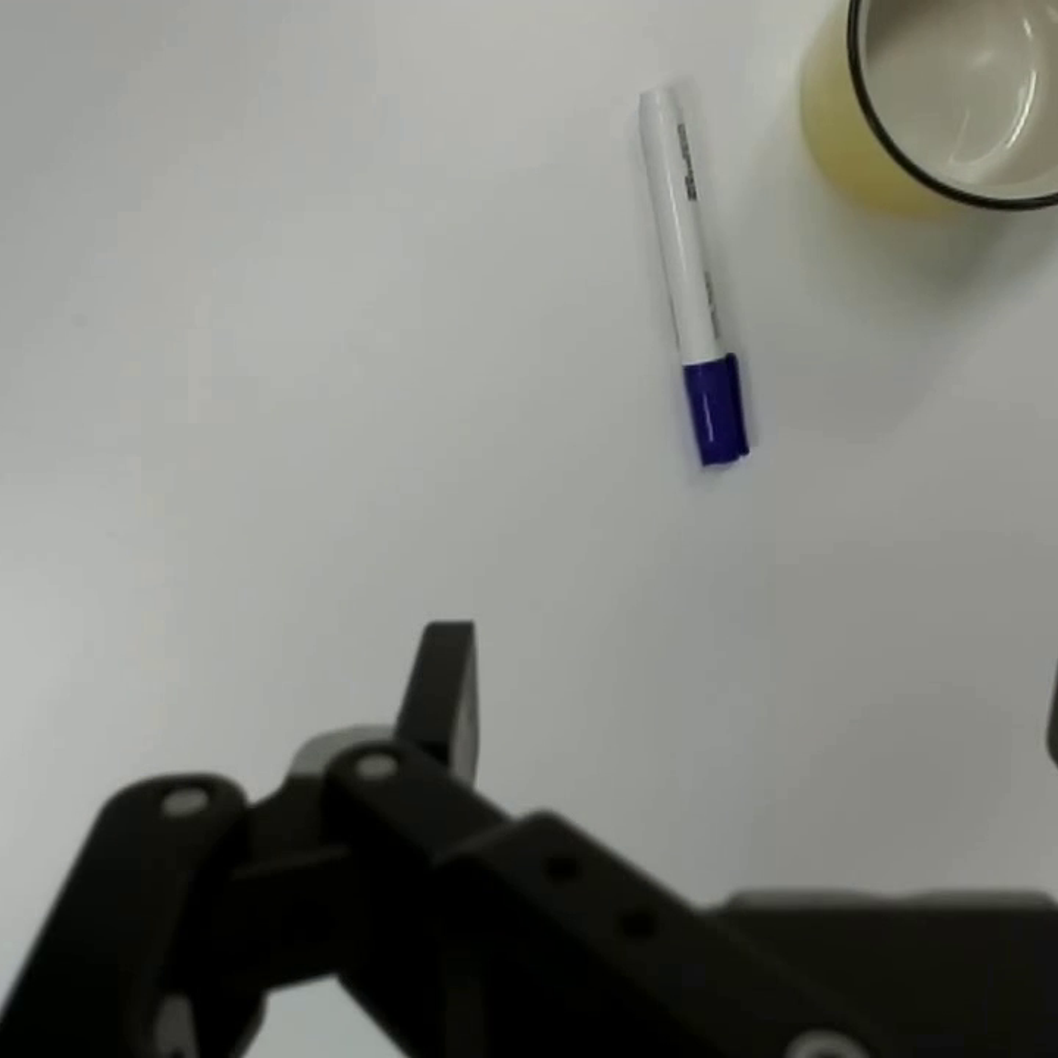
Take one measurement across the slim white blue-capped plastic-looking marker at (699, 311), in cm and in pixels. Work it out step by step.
True span: about 13.3 cm
Endpoints: (659, 86), (727, 461)
Apparent span = sqrt((727 - 659)^2 + (461 - 86)^2) = 381 px
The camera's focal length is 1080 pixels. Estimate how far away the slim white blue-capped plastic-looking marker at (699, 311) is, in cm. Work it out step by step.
Distance = focal length * true span / apparent span = 1080 * 13.3 / 381 = 37.7 cm
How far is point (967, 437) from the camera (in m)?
0.407
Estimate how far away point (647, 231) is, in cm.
39.0
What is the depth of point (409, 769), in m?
0.116
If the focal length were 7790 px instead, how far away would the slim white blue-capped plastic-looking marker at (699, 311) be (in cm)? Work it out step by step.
Distance = focal length * true span / apparent span = 7790 * 13.3 / 381 = 271.9 cm
